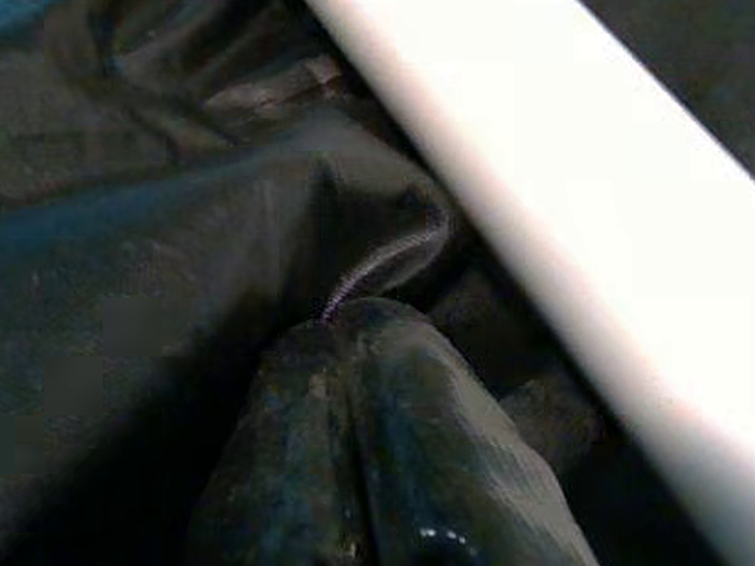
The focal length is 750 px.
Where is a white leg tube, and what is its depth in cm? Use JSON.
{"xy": [709, 318], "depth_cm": 7.5}
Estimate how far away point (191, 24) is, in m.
0.123
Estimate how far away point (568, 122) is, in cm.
8.6
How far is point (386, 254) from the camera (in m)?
0.096
